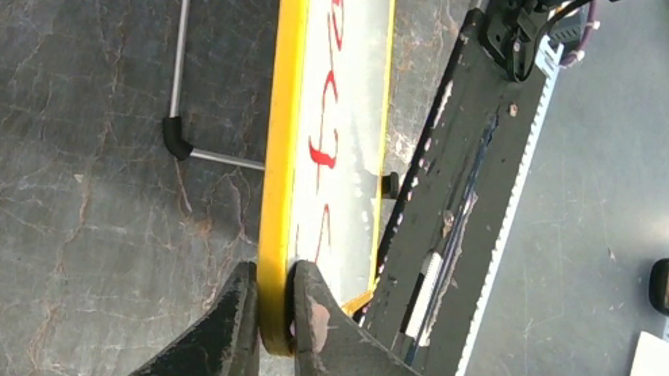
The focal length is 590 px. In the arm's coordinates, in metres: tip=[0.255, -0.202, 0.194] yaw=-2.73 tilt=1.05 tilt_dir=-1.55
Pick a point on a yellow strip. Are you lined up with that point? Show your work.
Yellow strip: pixel (272, 210)
Spot straight below the gripper: (84, 254)
Gap right in the image ≈ -0.012 m, ignoring height (the point only appears right of the landing spot because of the viewpoint)
Gap up in the image ≈ 0.016 m
Image right, in the arm's axes = (cos(yaw), sin(yaw)) = (cos(-2.73), sin(-2.73)) = (-0.916, -0.400)
Image up, in the arm's axes = (-sin(yaw), cos(yaw)) = (0.400, -0.916)
Move = gap right × image right + gap up × image up = -0.012 × (-0.916, -0.400) + 0.016 × (0.400, -0.916) = (0.017, -0.010) m
Target = tip + move = (0.255, -0.202) + (0.017, -0.010) = (0.272, -0.212) m
Length of the move = √(0.017² + (-0.010)²) = 0.01972 m
Lined up (within 0.02 m)? 0.01972 < 0.02, so yes
